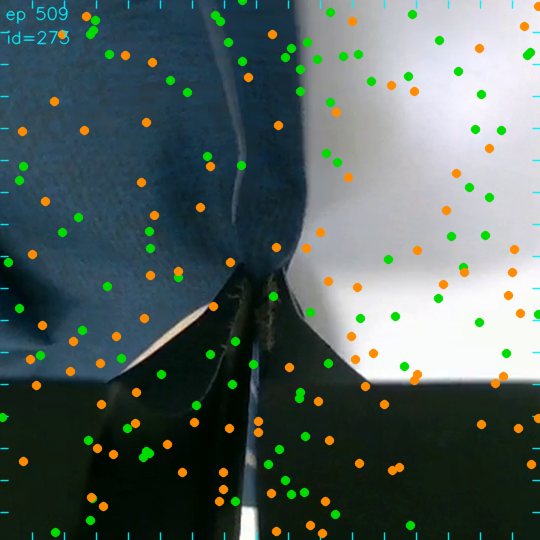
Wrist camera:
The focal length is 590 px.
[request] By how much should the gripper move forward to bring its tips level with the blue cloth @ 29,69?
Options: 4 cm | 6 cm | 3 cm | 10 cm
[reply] 3 cm
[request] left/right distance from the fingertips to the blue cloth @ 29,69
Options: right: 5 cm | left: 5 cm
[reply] left: 5 cm
